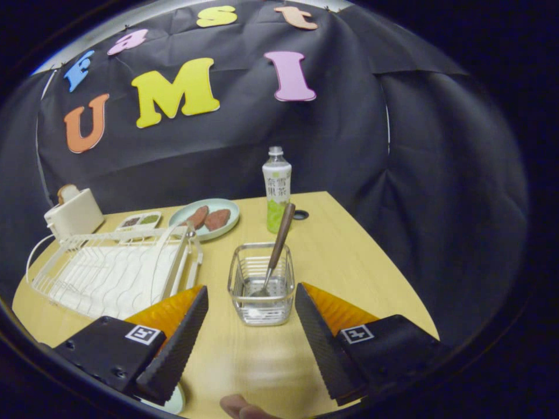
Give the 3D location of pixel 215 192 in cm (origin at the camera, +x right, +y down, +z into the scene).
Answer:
(-24.2, -7.4, 68.1)

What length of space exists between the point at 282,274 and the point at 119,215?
0.71m

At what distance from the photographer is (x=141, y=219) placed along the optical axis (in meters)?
0.49

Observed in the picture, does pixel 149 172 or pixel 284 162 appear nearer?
pixel 284 162

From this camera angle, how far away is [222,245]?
39.0cm

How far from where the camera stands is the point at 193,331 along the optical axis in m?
0.08

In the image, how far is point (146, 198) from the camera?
623mm

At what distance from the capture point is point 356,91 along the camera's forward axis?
573 millimetres

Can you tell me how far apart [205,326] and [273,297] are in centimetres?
12.1

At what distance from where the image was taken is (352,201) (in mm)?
800

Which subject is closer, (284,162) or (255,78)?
(284,162)

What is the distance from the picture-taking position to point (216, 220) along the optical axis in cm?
45.5

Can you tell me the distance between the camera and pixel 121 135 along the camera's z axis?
0.48 meters

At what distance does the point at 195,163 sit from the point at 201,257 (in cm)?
44.1

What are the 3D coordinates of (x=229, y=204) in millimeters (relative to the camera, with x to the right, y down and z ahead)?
(-146, -17, 539)

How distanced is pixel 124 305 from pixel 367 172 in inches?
36.39
